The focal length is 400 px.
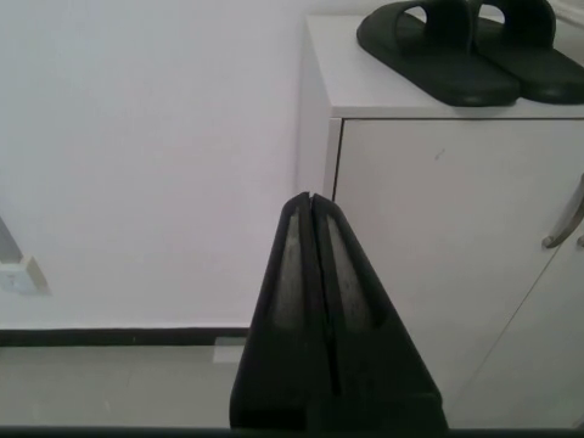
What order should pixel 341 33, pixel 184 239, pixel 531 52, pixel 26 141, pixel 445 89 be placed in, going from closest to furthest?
pixel 445 89 < pixel 531 52 < pixel 341 33 < pixel 26 141 < pixel 184 239

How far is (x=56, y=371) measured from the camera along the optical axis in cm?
99.7

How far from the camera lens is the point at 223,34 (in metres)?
0.60

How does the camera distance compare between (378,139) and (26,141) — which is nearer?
(378,139)

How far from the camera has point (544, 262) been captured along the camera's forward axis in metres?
0.50

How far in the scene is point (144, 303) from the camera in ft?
3.17

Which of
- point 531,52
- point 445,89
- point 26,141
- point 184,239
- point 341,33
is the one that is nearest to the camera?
point 445,89

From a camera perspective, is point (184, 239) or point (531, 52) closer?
point (531, 52)

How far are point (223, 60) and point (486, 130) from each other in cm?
42.0

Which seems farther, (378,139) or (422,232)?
(422,232)

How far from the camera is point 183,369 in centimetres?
102.7

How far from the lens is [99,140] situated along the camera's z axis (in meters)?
0.68

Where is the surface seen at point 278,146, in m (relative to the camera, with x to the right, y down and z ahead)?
(-0.027, -0.130, 0.712)

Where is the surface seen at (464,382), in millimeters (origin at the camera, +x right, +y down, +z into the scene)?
(302, 288, 696)

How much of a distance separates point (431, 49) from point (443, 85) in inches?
3.48

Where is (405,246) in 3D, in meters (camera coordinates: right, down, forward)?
(0.128, 0.031, 0.452)

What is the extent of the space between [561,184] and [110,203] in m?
0.73

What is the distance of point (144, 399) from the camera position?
96.9 centimetres

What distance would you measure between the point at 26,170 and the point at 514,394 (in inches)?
39.53

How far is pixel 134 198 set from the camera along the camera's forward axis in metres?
0.77

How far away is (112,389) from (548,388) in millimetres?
973

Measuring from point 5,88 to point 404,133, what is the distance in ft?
2.08

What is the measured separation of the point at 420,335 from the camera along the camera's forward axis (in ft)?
1.90
